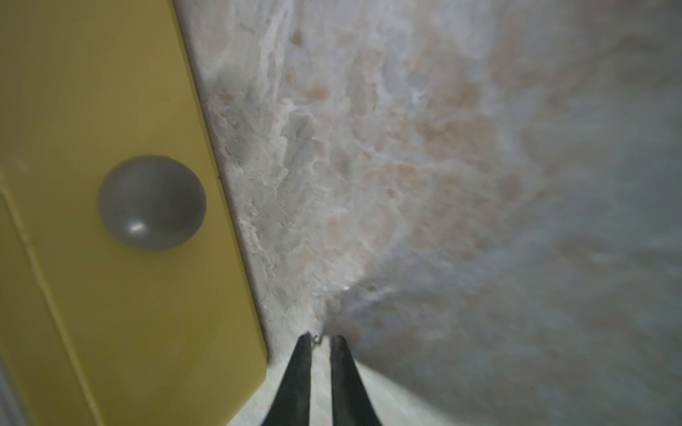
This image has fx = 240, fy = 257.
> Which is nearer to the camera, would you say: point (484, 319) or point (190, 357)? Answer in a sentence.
Between point (484, 319) and point (190, 357), the one that comes first in depth is point (484, 319).
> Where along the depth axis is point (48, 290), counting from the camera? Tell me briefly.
Looking through the camera, point (48, 290) is about 7.1 centimeters away.
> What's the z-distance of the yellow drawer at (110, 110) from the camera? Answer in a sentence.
The yellow drawer at (110, 110) appears at a camera distance of 8.2 centimeters.
